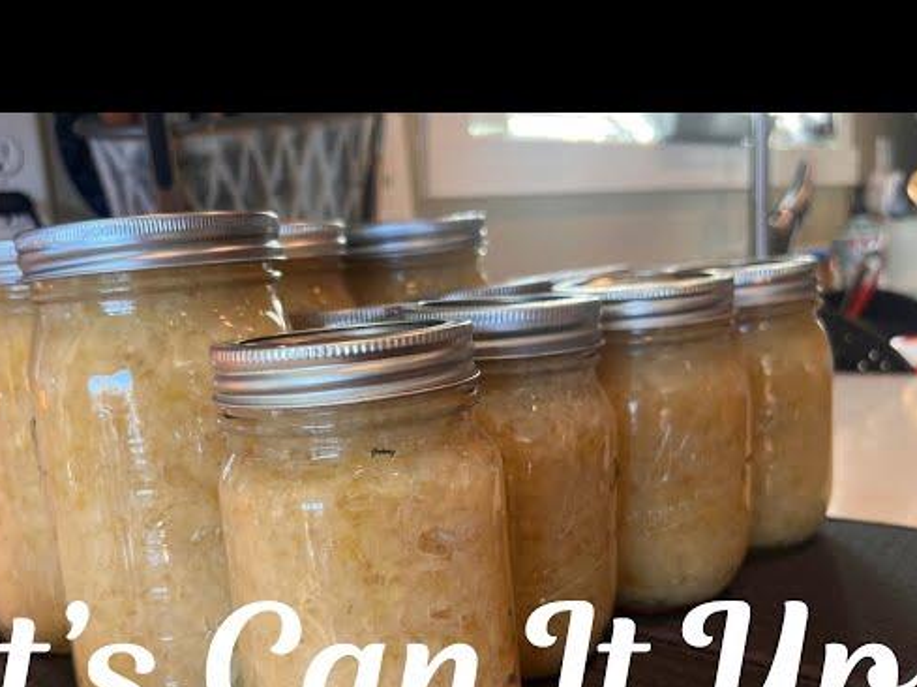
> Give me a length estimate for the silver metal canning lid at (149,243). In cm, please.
9.5 cm
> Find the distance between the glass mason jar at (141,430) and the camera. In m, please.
0.584 m
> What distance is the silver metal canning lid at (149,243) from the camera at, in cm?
57.4 cm
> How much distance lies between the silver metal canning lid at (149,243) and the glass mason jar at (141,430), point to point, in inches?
2.7 in
